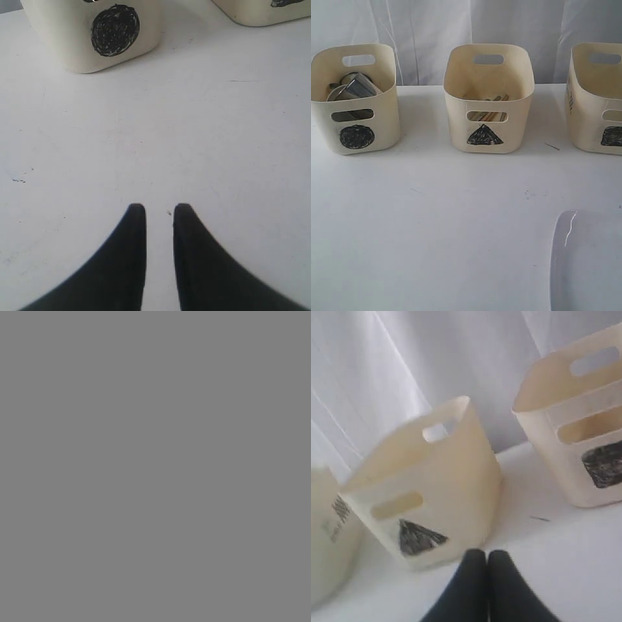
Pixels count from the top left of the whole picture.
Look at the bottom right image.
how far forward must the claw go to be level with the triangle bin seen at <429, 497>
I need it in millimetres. 371 millimetres
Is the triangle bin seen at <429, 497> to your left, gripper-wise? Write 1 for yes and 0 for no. 1
